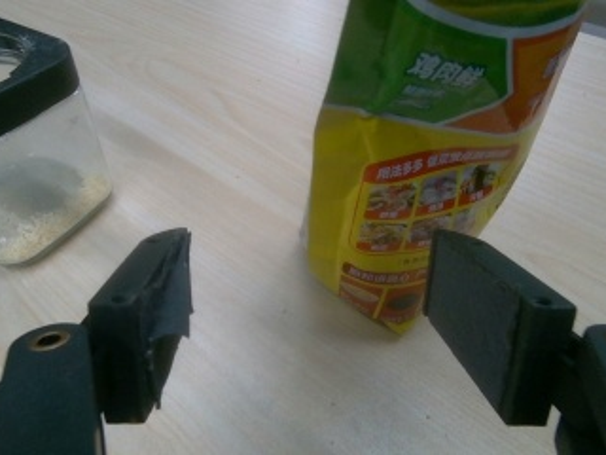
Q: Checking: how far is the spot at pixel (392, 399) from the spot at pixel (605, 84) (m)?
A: 0.328
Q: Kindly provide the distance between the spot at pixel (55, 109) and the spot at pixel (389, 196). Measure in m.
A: 0.136
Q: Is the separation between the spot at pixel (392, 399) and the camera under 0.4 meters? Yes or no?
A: Yes
